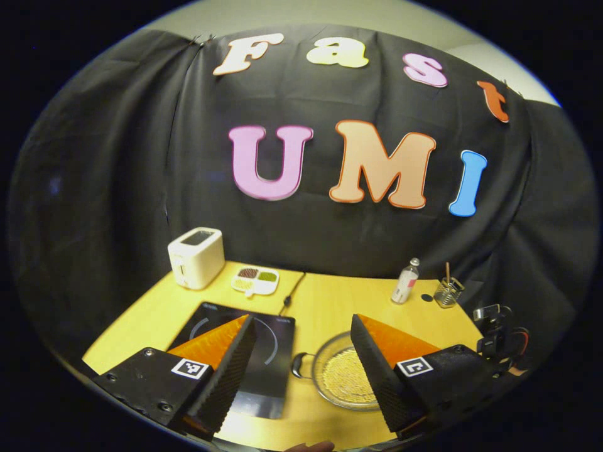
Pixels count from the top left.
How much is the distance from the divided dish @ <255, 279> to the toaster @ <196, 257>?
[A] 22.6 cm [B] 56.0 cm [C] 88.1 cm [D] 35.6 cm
[A] 22.6 cm

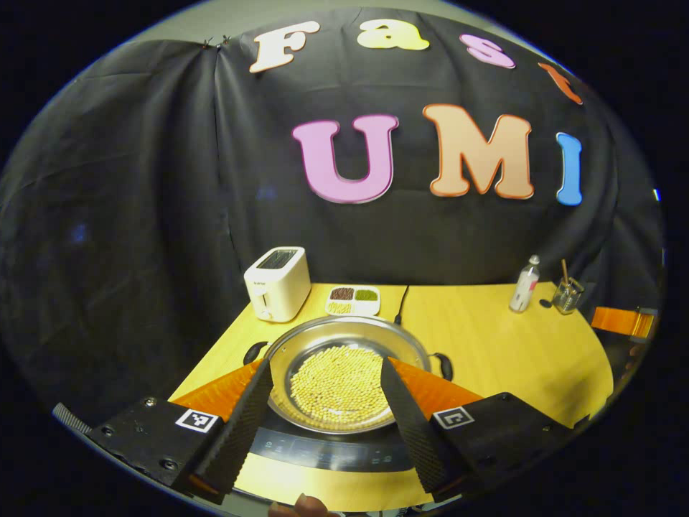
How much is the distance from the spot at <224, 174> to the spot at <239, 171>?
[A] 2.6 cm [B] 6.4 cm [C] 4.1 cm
[B] 6.4 cm

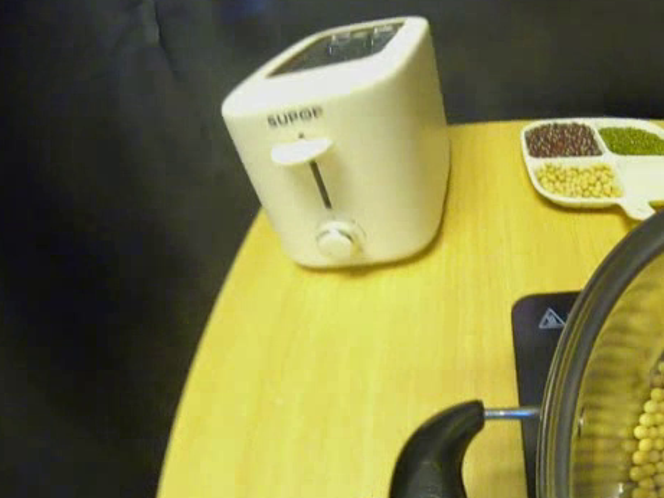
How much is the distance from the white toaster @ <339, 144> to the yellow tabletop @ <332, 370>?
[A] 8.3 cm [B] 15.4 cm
[B] 15.4 cm

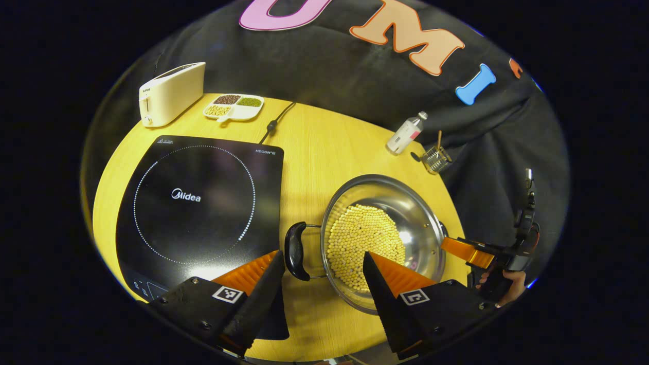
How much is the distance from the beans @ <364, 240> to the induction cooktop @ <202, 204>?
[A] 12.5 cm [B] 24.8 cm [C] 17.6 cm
[B] 24.8 cm

